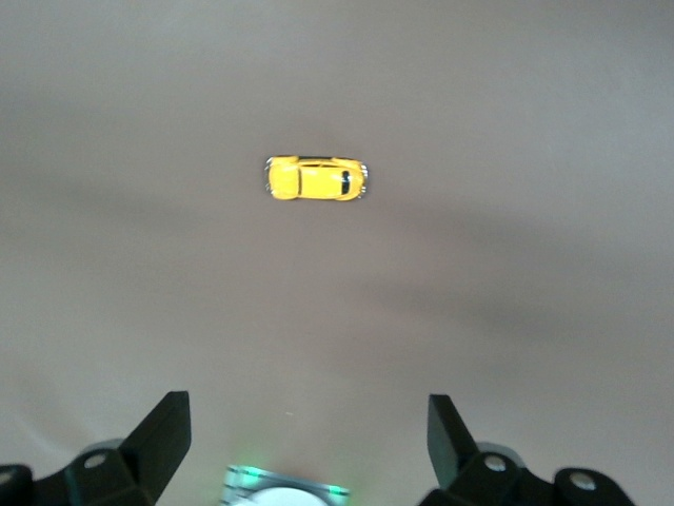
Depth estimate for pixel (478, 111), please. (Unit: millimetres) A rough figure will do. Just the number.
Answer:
439
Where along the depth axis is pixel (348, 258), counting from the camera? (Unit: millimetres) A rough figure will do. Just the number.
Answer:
506
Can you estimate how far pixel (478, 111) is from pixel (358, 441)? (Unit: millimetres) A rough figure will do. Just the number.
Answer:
485
